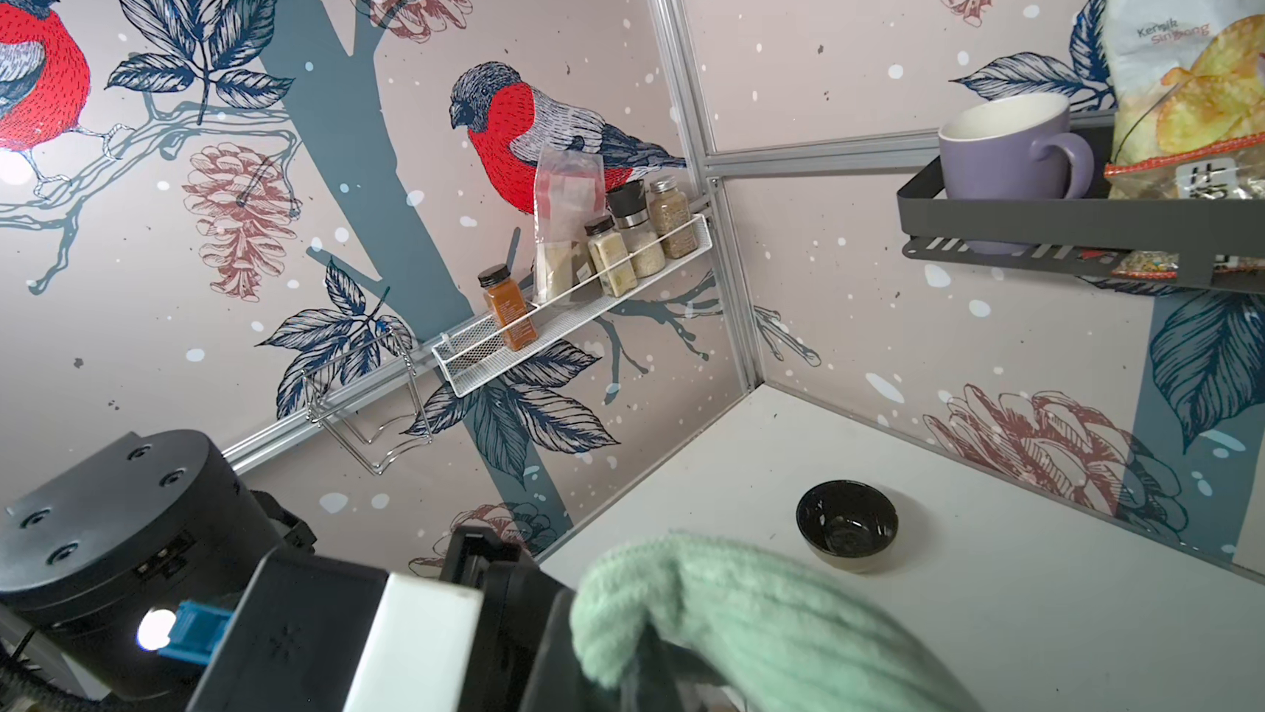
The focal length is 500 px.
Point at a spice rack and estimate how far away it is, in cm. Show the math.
Position in the image: (471, 353)
Opposite edges: (442, 370), (710, 236)
Apparent size = sqrt((710 - 442)^2 + (370 - 236)^2) = 300 px
Physical size: about 45.0 cm
Depth = focal length * physical size / apparent size = 500 * 45.0 / 300 = 75.0 cm
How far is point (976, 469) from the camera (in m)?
0.706
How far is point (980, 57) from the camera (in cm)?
51.3
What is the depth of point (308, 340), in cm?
64.8
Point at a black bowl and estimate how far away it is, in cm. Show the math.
Position in the image: (844, 513)
Opposite edges: (822, 553), (869, 486)
Apparent size = sqrt((869 - 822)^2 + (553 - 486)^2) = 82 px
Physical size: about 10.1 cm
Depth = focal length * physical size / apparent size = 500 * 10.1 / 82 = 61.6 cm
